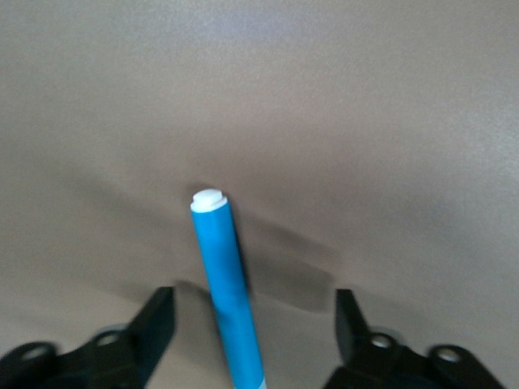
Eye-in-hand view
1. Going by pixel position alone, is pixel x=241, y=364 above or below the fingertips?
In the shot, pixel x=241, y=364 is below the fingertips.
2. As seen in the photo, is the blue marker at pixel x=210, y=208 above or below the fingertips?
In the photo, the blue marker at pixel x=210, y=208 is above the fingertips.
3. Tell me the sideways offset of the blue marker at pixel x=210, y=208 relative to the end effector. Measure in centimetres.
That's 1.7 cm to the left.
